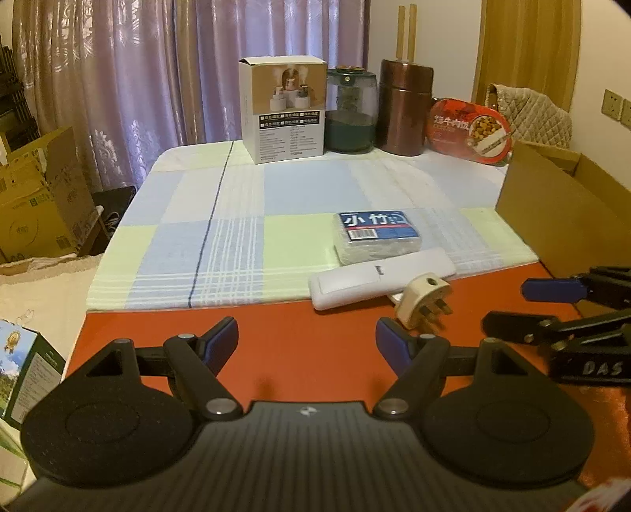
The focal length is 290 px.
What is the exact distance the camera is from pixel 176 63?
1.026 m

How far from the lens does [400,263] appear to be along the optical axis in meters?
0.273

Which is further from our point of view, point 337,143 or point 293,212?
point 337,143

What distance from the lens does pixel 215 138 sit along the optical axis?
51.46 inches

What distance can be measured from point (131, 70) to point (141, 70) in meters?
0.057

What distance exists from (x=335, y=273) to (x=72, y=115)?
1.600 meters

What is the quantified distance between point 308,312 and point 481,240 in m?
0.258

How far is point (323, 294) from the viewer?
0.259 metres

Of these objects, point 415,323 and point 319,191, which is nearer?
point 415,323

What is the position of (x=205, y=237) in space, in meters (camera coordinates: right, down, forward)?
(-0.126, -0.017, 0.345)

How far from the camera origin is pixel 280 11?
98.1cm

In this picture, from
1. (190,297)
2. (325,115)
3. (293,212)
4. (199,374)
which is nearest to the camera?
(199,374)

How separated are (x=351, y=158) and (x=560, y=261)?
39.8 centimetres

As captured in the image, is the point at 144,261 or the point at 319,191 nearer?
the point at 144,261

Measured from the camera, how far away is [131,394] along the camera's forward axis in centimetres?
5.7

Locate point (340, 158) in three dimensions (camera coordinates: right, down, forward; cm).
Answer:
(5.7, -17.0, 52.4)

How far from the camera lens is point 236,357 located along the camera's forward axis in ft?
0.746

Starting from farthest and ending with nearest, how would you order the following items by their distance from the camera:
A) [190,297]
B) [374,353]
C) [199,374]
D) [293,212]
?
[293,212], [190,297], [374,353], [199,374]

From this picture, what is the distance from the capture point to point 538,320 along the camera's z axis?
0.129 m

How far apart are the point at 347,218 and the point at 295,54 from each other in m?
1.193

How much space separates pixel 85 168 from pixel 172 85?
0.676m

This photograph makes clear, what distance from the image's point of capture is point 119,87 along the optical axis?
1.028 m

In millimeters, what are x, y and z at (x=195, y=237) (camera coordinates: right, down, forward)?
(-139, -17, 344)
